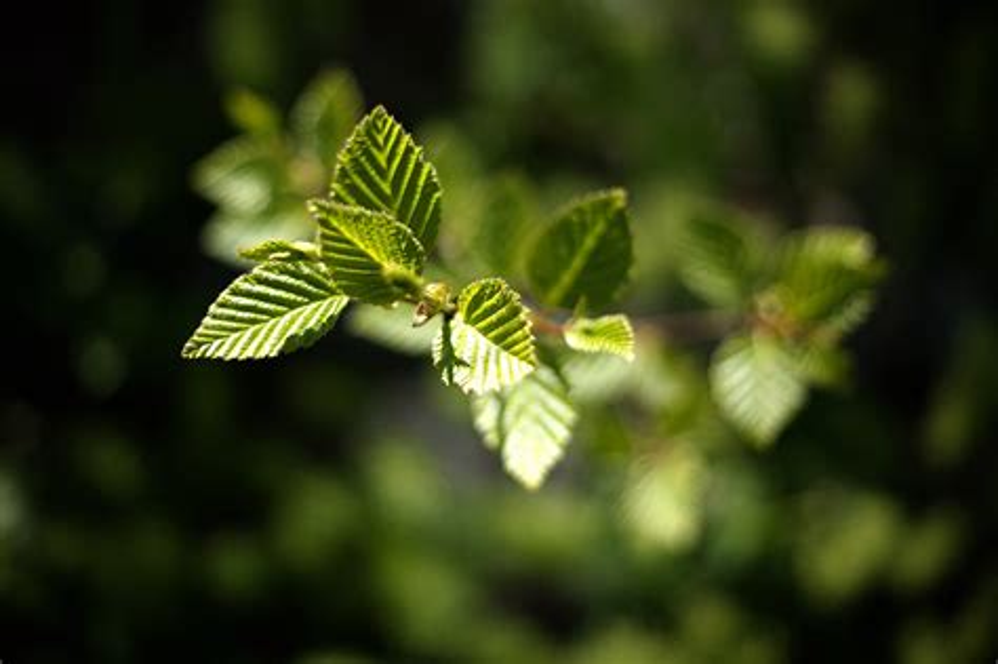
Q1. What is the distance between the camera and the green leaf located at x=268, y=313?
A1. 23.1cm from the camera.

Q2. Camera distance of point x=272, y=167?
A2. Approximately 33.2cm.

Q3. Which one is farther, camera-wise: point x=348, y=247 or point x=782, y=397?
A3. Point x=782, y=397 is more distant.

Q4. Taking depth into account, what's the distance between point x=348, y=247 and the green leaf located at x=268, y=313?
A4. Estimated: 1.8cm.

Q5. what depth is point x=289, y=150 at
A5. It's 34.0cm away.

